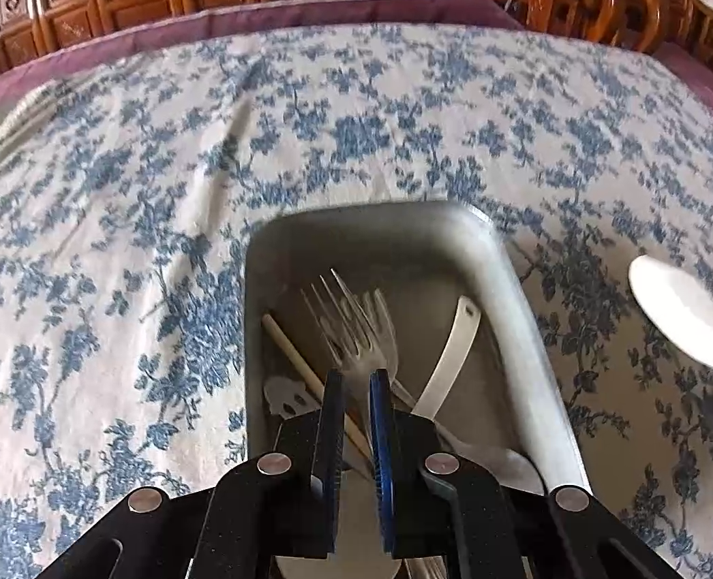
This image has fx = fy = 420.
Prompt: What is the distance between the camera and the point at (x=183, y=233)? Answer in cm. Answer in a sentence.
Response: The point at (x=183, y=233) lies at roughly 26.6 cm from the camera.

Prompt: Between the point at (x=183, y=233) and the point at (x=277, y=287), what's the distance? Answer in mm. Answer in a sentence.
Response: The distance from the point at (x=183, y=233) to the point at (x=277, y=287) is 102 mm.

